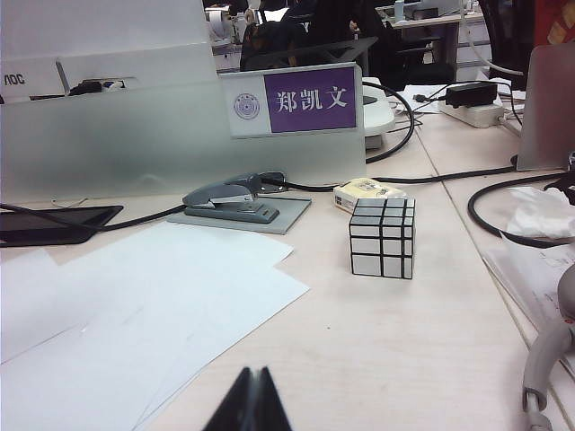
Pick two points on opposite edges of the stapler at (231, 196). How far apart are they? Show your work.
Real size ≈ 5.5 cm
Opposite edges: (229, 219), (233, 178)
Size in the image = sqrt((233 - 229)^2 + (219 - 178)^2) = 41 px
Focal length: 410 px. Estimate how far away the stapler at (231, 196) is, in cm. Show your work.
Depth = focal length * real size / size in the image = 410 * 5.5 / 41 = 55.0 cm
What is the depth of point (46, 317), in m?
0.402
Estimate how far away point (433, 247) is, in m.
0.430
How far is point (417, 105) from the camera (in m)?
0.963
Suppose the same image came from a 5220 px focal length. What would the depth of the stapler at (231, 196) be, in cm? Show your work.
Depth = focal length * real size / size in the image = 5220 * 5.5 / 41 = 700.2 cm
